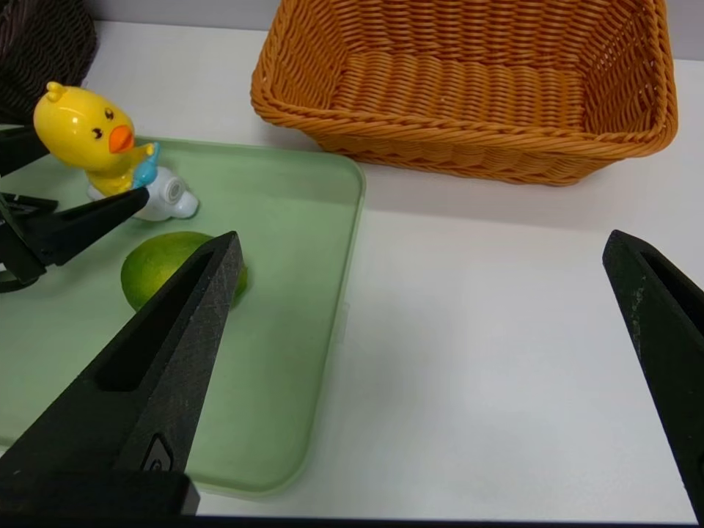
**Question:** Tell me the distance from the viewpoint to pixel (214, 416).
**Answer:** about 13.0 in

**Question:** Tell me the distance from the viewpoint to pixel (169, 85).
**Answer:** about 19.3 in

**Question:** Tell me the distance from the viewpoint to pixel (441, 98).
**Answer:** about 16.9 in

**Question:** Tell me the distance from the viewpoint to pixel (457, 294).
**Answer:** about 13.9 in

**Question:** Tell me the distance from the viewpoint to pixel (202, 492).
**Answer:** about 12.1 in

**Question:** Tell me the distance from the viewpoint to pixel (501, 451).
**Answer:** about 11.8 in

